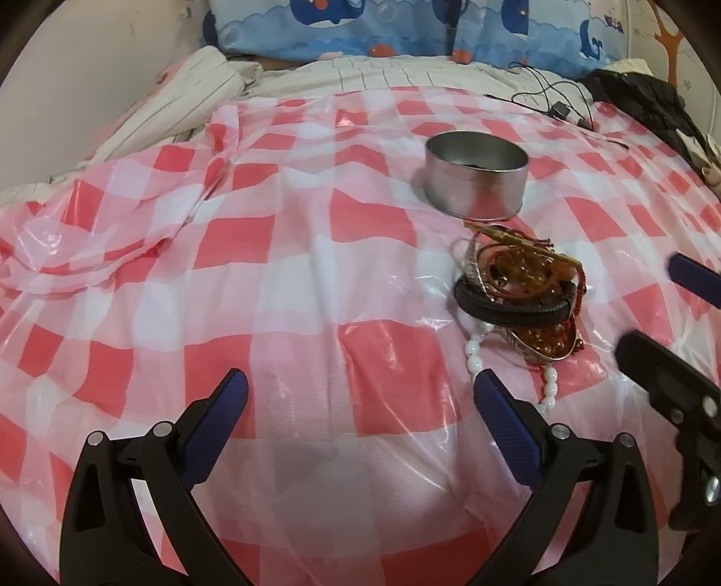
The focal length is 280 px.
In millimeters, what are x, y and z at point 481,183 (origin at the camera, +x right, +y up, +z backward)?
(97, 87, -191)

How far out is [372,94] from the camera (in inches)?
16.59

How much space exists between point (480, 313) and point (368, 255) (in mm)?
73

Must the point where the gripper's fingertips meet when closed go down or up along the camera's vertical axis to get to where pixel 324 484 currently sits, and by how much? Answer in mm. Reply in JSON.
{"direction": "down", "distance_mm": 45}

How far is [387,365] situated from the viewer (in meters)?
0.122

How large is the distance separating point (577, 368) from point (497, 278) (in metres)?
0.075

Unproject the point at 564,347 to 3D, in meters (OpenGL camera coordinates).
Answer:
(0.120, -0.031, -0.127)

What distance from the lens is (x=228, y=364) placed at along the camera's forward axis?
0.134 metres

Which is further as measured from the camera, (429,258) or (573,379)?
(429,258)

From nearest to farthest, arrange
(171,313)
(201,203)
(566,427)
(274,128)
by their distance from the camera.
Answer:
1. (566,427)
2. (171,313)
3. (201,203)
4. (274,128)

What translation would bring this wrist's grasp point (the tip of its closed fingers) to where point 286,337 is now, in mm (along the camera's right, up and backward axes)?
(-37, 13, -7)

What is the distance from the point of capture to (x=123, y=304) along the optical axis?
0.166m

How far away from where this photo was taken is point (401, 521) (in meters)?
0.083

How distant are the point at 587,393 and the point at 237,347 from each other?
19.9 centimetres

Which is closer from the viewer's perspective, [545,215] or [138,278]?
[138,278]

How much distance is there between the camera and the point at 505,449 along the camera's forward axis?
76 millimetres

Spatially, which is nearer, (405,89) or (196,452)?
(196,452)

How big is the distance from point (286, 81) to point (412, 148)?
1.862 feet

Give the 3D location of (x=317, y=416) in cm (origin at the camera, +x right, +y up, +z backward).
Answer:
(-1.9, -5.5, -11.5)

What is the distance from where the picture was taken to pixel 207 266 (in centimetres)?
17.3

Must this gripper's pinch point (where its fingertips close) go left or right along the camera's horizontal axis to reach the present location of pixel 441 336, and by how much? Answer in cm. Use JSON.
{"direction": "right", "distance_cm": 4.3}

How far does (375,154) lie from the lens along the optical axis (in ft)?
0.887

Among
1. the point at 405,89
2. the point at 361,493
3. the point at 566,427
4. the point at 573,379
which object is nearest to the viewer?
the point at 566,427

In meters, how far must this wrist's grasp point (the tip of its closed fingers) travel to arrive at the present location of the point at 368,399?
0.020

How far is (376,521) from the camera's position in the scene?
8.4cm

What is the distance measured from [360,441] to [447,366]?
54 millimetres

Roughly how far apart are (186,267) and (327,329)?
12.6 centimetres
